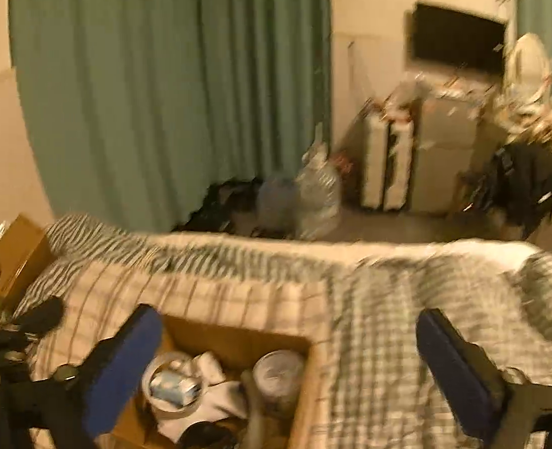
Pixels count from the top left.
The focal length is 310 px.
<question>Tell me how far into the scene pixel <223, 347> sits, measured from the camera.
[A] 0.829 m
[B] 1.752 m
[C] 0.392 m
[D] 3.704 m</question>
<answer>[C] 0.392 m</answer>
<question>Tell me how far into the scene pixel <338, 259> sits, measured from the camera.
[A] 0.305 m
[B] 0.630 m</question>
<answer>[B] 0.630 m</answer>
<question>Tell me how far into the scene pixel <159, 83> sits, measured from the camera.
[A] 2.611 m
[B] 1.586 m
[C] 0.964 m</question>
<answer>[B] 1.586 m</answer>
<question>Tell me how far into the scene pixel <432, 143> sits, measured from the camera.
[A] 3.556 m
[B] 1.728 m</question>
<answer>[B] 1.728 m</answer>
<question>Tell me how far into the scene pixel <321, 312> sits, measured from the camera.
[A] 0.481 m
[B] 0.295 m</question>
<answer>[A] 0.481 m</answer>
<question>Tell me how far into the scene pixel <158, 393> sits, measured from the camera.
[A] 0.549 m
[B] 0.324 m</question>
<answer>[B] 0.324 m</answer>
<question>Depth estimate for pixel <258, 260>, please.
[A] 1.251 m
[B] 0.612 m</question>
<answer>[B] 0.612 m</answer>
